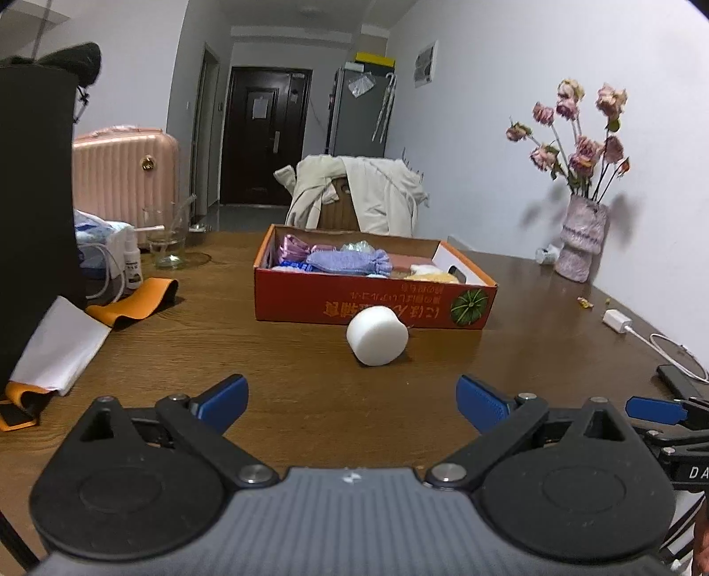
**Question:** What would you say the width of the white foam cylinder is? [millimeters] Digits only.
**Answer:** 58

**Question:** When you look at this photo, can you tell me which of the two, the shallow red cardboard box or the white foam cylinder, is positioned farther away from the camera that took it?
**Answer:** shallow red cardboard box

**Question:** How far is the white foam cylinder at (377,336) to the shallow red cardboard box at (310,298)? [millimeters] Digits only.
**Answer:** 108

